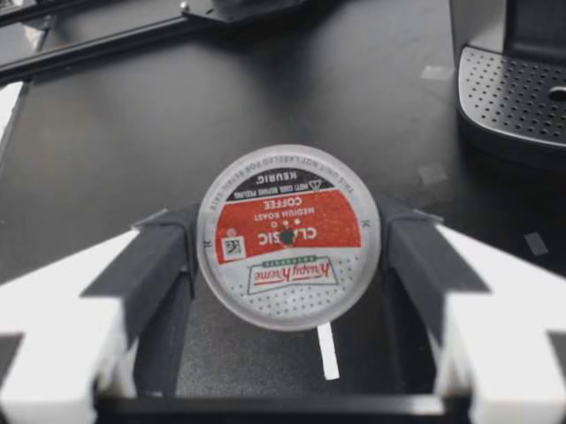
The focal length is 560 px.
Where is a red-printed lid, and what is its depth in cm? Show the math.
Location: (289, 245)
Edge pixels: (288, 145), (288, 329)
Span in pixels = 329 − 145 = 184 px
Actual span ≈ 3.8 cm
Depth = focal length × actual span / span in pixels = 560 × 3.8 / 184 = 11.6 cm
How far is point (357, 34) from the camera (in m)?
0.621
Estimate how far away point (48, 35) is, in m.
0.808
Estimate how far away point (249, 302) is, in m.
0.115
